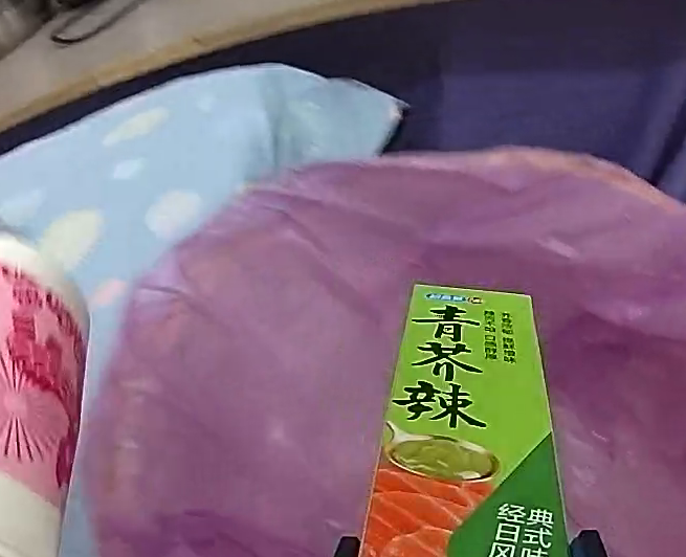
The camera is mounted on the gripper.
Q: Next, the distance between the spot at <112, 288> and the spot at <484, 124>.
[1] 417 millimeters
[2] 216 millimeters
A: 1
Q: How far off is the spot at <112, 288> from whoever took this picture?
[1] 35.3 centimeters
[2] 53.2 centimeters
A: 1
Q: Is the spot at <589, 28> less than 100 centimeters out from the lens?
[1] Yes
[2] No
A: 1
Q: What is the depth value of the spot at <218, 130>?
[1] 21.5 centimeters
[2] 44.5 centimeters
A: 2
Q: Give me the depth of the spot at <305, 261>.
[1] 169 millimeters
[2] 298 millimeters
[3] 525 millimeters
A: 2
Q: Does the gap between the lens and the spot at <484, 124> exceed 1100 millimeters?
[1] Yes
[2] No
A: 2
